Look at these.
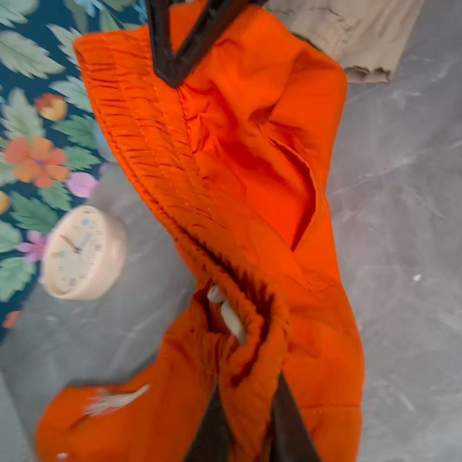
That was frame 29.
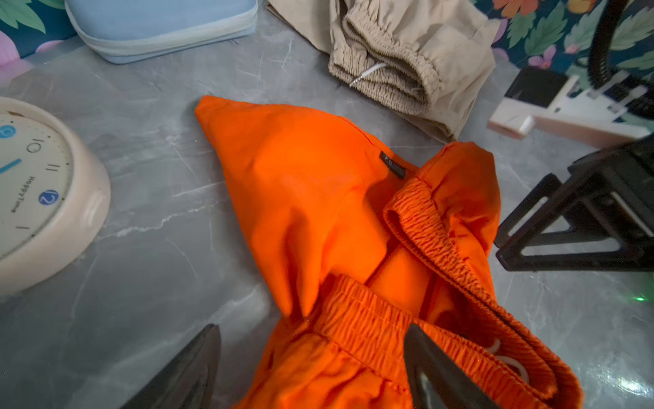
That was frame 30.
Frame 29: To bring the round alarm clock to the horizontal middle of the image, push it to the right.
